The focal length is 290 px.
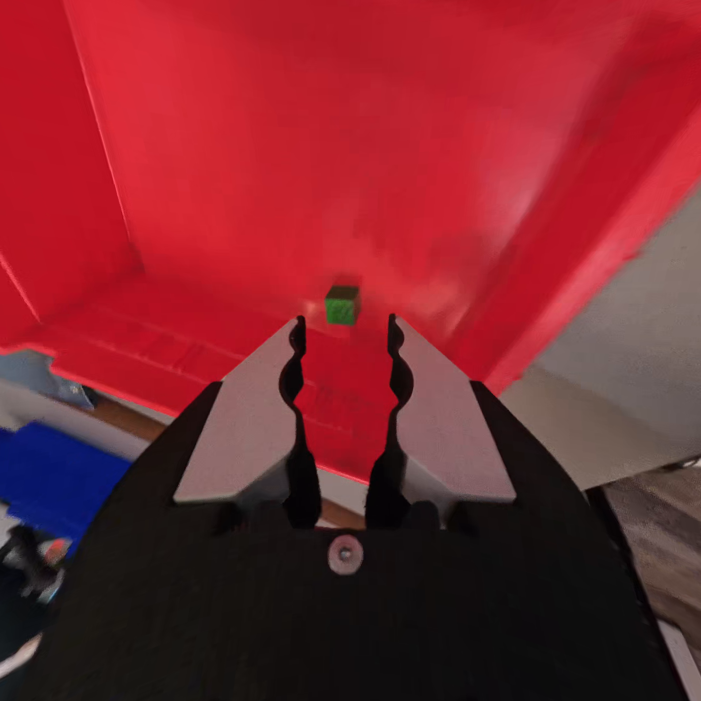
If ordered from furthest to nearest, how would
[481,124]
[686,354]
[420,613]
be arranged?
[686,354] → [481,124] → [420,613]

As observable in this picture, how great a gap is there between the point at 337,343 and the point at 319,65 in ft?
0.526

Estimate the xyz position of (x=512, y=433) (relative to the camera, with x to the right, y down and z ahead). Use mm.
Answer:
(42, 22, 77)

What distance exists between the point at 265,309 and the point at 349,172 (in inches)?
4.74

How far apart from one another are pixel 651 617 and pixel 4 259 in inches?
29.21

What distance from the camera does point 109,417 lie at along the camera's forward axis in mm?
418

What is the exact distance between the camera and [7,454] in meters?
0.432

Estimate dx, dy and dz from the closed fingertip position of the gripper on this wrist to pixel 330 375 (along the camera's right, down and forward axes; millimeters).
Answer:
(-14, 33, 61)

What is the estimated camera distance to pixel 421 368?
0.100 meters

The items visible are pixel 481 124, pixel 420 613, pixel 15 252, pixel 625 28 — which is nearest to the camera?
pixel 420 613

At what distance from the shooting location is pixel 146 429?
428mm

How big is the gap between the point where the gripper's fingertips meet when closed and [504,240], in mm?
101

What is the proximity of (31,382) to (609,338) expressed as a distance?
56.9 centimetres

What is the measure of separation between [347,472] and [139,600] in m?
0.136

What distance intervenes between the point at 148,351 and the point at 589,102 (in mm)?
267

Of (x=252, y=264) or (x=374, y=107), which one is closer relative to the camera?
(x=374, y=107)

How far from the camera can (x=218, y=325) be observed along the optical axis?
0.221 m

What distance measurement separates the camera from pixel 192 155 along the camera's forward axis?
6.96 inches

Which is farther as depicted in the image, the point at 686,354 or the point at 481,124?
the point at 686,354

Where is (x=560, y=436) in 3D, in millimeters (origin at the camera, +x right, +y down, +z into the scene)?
(182, 75, 255)

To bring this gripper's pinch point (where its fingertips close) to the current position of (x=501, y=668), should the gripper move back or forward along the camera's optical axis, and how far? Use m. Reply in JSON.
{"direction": "back", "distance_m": 0.114}

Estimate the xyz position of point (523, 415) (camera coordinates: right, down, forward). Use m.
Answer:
(0.147, 0.055, 0.250)

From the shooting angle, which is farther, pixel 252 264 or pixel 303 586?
pixel 252 264

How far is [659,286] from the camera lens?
0.542ft

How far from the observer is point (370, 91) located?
0.461 feet

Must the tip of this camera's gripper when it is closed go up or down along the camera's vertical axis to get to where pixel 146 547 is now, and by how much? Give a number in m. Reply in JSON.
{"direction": "down", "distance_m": 0.051}

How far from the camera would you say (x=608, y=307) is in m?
0.179
